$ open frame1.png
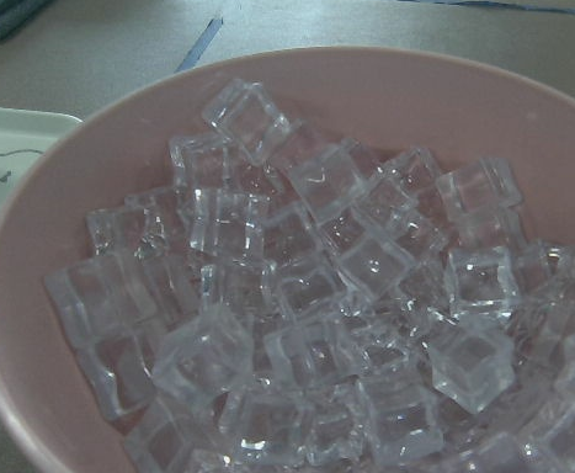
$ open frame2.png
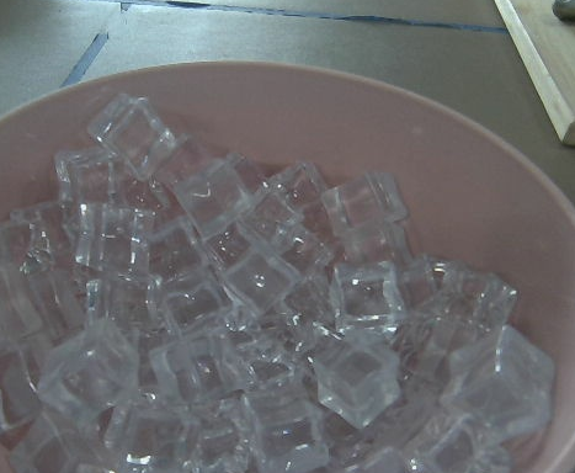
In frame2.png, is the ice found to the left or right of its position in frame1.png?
left

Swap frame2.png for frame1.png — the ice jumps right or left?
right

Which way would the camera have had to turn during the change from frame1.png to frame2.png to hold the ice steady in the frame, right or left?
left

